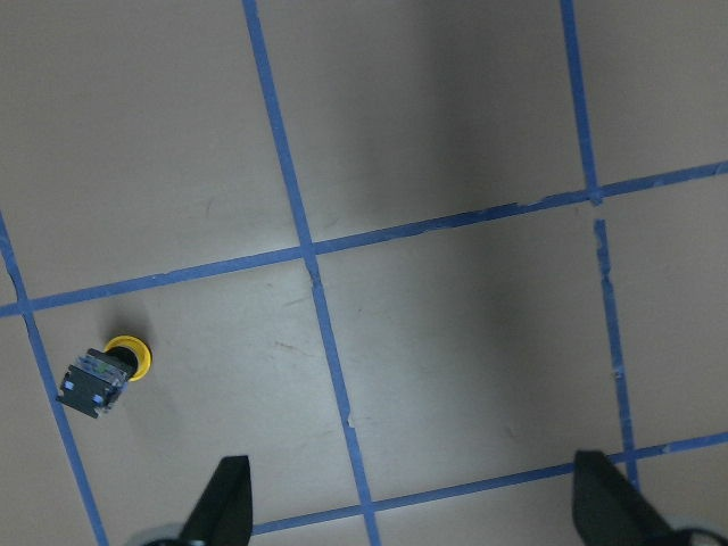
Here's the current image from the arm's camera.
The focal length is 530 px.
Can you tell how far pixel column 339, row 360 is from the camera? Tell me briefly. Depth: 0.450 metres.
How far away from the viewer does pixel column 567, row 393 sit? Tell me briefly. Depth: 0.461 metres.
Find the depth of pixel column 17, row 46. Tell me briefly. The depth is 0.400 metres.
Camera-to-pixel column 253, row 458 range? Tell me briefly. Depth: 0.464 metres.
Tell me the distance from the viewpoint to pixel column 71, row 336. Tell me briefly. It's roughly 0.441 metres from the lens.
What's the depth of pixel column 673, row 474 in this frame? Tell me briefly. Maybe 0.477 metres.
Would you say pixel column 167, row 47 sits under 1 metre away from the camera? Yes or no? Yes.
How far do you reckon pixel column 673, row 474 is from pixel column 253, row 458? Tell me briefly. Just about 0.380 metres.
